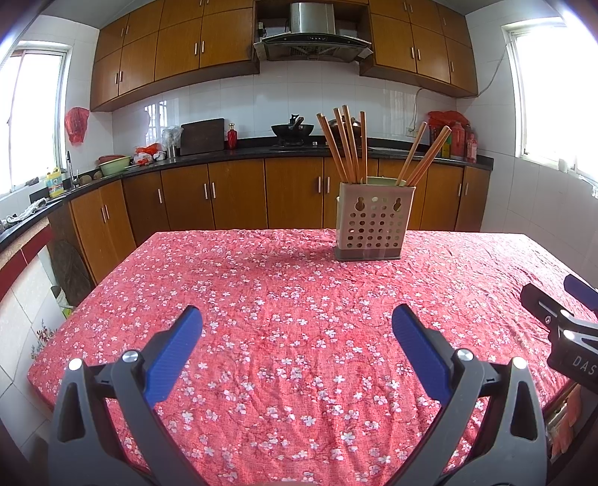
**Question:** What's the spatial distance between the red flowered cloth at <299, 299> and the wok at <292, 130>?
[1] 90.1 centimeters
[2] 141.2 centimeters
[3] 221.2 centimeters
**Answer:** [2] 141.2 centimeters

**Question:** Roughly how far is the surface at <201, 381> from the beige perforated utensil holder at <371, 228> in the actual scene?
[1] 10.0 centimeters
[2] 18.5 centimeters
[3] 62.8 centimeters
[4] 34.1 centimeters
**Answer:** [4] 34.1 centimeters

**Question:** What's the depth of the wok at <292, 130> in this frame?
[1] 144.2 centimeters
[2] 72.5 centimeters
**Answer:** [1] 144.2 centimeters

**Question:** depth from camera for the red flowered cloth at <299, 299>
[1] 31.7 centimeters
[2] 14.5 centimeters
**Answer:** [1] 31.7 centimeters

